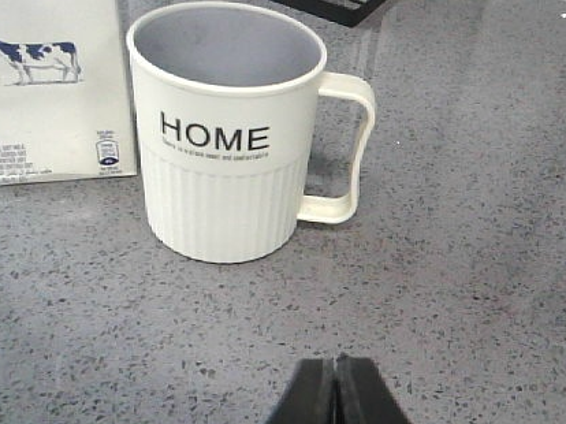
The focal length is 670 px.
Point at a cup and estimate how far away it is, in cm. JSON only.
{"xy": [230, 77], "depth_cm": 33.3}
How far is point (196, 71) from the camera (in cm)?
32.4
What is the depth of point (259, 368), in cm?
27.9
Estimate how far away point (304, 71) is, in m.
0.30
